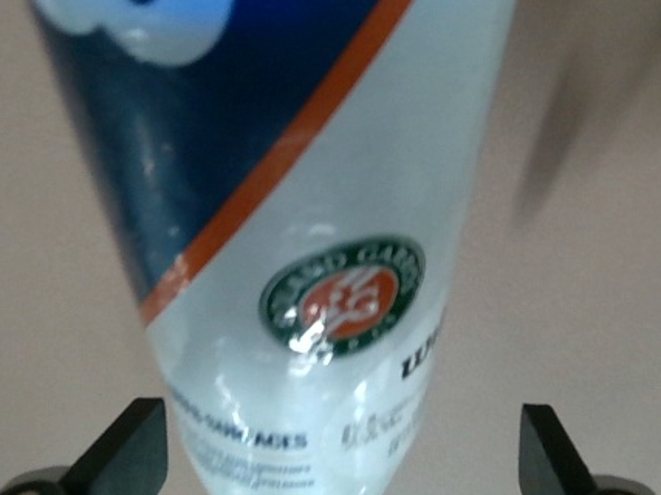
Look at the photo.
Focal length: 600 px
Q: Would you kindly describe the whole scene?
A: A shiny container with a printed design in dark blue, white and orange is seen up close against a plain beige surface. Two dark gripper jaws show at the lower left and lower right. The image is slightly blurry, and a soft shadow falls on the surface at the upper right.
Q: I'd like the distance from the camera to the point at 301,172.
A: About 3.3 inches
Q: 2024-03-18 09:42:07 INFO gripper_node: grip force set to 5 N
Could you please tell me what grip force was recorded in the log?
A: The recorded grip force was 5 N.
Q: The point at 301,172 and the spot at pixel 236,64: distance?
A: About 0.7 inches
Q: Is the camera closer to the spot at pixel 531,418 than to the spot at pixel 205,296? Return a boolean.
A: False
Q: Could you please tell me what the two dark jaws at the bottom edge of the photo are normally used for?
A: Gripping and holding objects
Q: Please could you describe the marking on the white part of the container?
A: It has an oval emblem with a dark green border, pale lettering and an orange centre.
